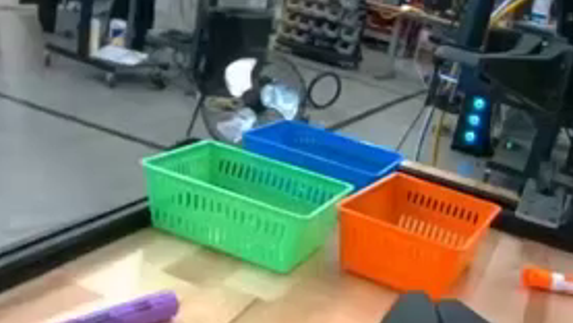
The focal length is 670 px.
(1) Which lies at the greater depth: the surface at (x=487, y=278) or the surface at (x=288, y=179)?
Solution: the surface at (x=288, y=179)
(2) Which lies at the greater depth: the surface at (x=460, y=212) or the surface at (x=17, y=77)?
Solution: the surface at (x=17, y=77)
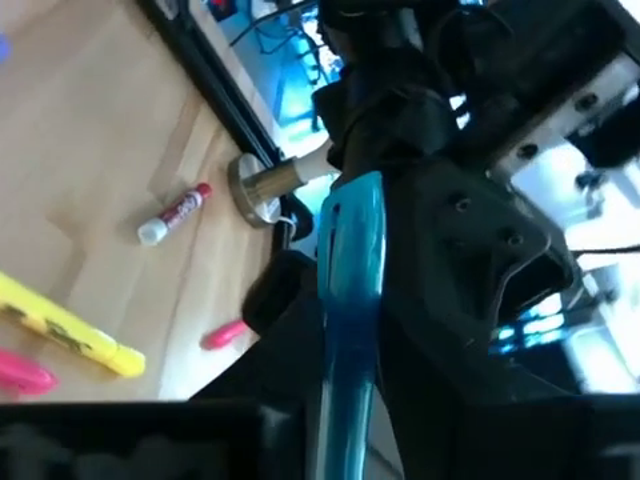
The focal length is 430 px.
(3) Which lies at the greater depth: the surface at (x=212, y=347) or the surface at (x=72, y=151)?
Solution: the surface at (x=212, y=347)
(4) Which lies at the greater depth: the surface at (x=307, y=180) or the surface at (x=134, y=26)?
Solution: the surface at (x=307, y=180)
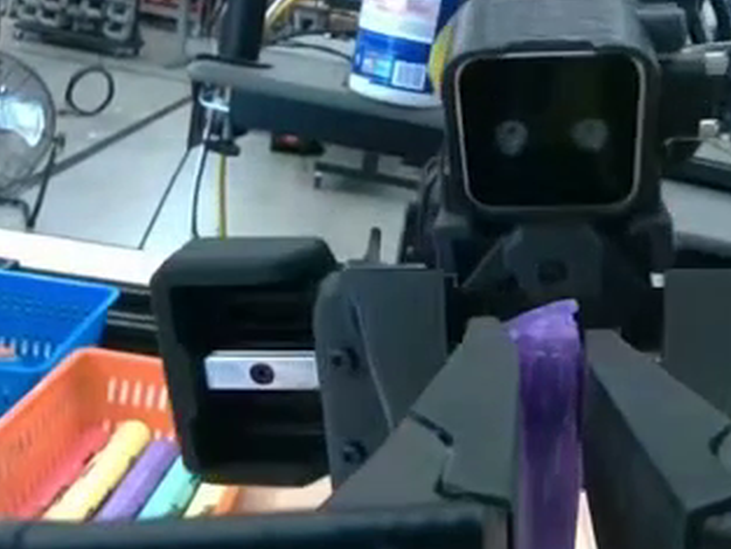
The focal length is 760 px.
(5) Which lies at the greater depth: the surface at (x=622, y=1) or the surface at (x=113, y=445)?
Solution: the surface at (x=113, y=445)
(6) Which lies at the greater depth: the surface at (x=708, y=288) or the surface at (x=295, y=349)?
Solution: the surface at (x=295, y=349)
